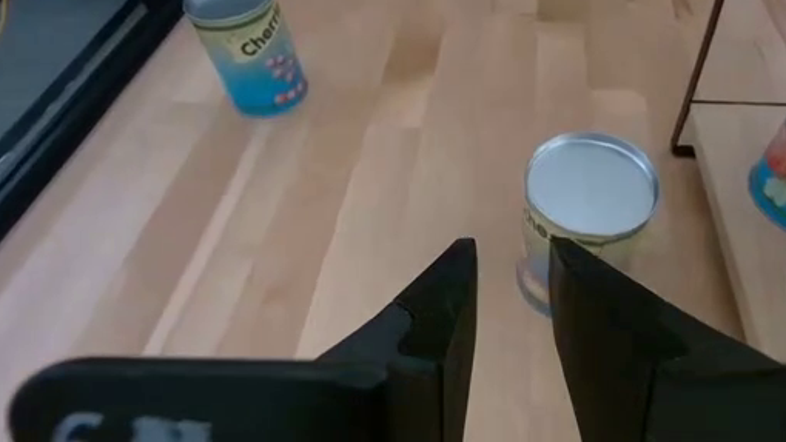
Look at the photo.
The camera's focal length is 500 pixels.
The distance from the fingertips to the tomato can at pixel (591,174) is 15.7 centimeters.
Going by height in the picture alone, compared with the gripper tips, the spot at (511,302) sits lower.
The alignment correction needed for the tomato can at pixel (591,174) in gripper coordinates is 5.5 centimeters to the right and 3.4 centimeters down.
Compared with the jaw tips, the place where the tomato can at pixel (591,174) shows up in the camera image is higher.
